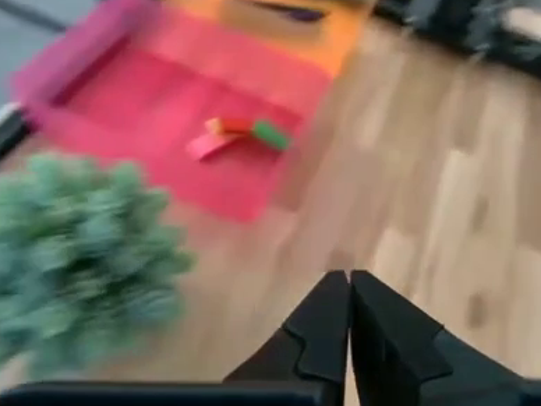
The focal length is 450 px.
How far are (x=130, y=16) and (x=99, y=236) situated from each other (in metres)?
0.355

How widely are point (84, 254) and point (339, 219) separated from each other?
0.832 feet

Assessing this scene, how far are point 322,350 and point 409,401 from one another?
0.046 feet

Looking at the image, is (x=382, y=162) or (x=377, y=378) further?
(x=382, y=162)

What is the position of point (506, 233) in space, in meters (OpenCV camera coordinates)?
(0.256, 0.033, 0.465)

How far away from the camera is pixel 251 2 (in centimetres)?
63.5

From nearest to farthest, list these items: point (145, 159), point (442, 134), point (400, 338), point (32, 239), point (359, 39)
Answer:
point (400, 338) < point (32, 239) < point (145, 159) < point (442, 134) < point (359, 39)

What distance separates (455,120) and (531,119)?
0.117 m

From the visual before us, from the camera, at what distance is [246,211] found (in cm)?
42.0

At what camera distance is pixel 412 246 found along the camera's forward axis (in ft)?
1.462

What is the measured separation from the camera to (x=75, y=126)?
0.429 meters

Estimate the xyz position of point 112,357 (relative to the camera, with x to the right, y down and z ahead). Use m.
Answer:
(-0.124, 0.122, 0.364)

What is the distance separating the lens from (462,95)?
58.4 cm

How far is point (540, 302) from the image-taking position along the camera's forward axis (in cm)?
42.2

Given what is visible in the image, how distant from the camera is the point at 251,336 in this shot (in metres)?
0.382

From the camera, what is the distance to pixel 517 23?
62.1 cm

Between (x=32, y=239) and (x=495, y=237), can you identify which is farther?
(x=495, y=237)

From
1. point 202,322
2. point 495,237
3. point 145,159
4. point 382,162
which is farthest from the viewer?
point 382,162

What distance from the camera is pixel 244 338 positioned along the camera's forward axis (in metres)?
0.381

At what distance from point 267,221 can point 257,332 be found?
112 mm

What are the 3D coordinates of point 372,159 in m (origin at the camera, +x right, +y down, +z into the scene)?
(0.116, -0.049, 0.504)

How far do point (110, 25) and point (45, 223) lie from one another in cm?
32.6
